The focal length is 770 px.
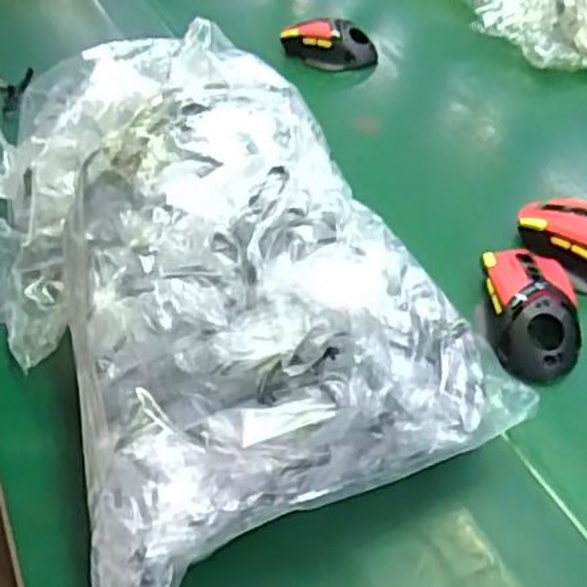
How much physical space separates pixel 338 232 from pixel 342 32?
17.87 inches

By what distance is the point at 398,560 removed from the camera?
449mm

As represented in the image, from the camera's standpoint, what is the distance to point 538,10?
818 millimetres

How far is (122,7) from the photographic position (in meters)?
1.21

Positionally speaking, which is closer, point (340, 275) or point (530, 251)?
point (340, 275)

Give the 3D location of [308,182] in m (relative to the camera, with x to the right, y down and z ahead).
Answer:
(0.010, -0.073, 0.498)

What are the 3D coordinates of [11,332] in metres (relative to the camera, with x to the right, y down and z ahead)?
(-0.213, 0.029, 0.594)

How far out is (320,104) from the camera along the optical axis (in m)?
0.87

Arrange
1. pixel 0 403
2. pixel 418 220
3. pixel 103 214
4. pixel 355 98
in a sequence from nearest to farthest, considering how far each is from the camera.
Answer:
pixel 103 214 → pixel 0 403 → pixel 355 98 → pixel 418 220

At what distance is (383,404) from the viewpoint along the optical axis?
0.42 metres

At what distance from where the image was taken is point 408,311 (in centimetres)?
45.7

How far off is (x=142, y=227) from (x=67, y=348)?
5.83 inches

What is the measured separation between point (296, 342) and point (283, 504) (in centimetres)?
9.0

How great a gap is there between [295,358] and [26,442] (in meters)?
0.24

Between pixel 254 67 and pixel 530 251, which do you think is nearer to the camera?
pixel 254 67

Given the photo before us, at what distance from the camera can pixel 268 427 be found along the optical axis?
40.5cm

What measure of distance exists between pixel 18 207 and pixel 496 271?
1.274 feet

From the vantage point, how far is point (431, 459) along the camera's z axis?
44.8 centimetres

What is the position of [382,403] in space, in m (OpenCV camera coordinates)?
(0.048, 0.059, 0.420)

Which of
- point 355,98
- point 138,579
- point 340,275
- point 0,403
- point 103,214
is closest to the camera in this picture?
point 138,579

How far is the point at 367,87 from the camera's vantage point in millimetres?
860

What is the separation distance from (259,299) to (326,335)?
43mm

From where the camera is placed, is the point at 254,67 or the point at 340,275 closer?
the point at 340,275
